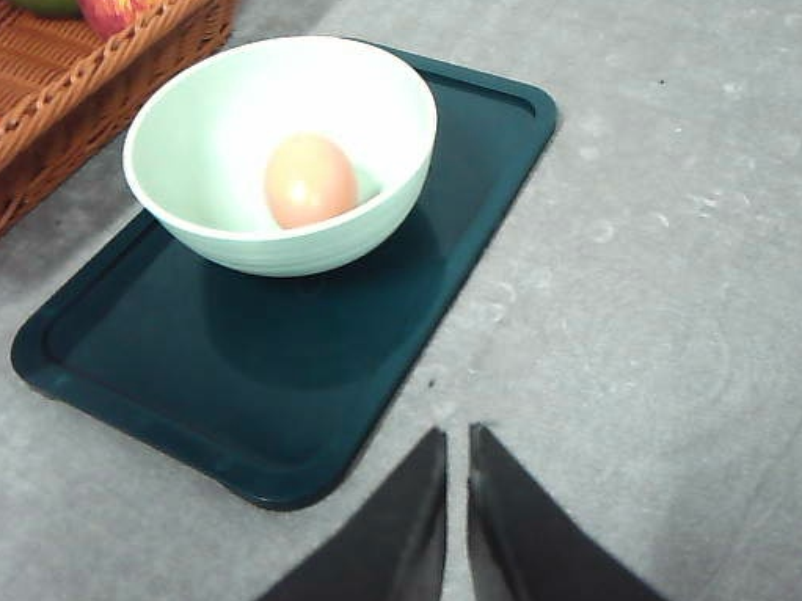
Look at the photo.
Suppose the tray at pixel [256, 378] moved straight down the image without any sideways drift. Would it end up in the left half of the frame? Yes.
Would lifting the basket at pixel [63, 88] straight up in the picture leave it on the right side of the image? No.
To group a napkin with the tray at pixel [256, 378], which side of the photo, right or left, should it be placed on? Left.
